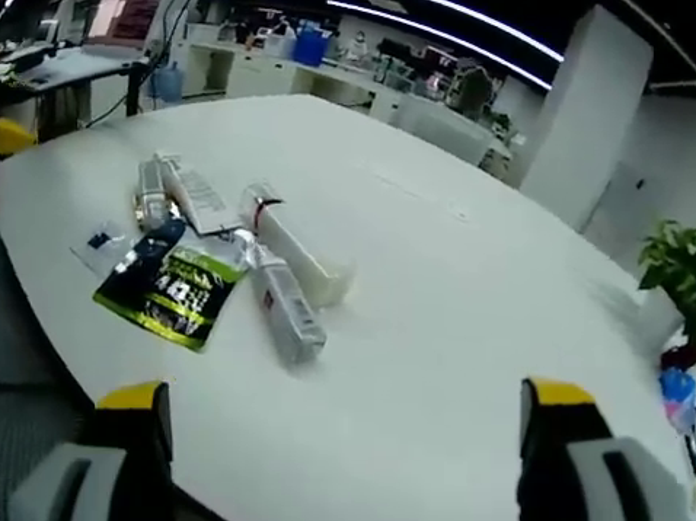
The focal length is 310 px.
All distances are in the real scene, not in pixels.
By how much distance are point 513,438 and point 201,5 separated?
621.4cm

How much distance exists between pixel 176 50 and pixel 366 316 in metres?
3.942

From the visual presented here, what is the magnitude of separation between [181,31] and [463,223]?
3884 millimetres

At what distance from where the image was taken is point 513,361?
0.301 m

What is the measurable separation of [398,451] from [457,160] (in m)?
1.027

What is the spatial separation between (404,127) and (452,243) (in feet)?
2.987

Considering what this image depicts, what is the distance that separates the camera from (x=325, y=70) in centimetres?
248.7

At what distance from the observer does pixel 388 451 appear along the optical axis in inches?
7.44

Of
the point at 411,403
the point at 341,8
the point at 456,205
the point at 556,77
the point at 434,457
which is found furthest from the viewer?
the point at 341,8

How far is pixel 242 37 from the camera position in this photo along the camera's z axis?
10.398 feet

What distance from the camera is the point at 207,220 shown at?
0.988 ft

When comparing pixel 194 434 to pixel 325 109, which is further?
pixel 325 109

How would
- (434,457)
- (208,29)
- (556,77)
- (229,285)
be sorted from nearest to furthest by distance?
(434,457) → (229,285) → (556,77) → (208,29)

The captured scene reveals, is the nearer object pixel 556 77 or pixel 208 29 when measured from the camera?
pixel 556 77

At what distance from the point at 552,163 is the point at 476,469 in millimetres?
2687

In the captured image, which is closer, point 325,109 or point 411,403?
point 411,403

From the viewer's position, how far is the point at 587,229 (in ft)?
8.401

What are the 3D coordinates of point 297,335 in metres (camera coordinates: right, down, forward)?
(-0.036, 0.054, 0.214)

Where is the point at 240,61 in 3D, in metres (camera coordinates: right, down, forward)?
(-1.058, -1.946, 2.420)

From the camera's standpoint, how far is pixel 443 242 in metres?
0.464

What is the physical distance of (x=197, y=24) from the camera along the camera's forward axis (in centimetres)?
248.1

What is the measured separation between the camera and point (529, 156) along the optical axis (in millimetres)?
2268

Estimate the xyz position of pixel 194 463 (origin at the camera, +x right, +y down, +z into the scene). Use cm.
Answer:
(-9.4, 12.6, 14.0)
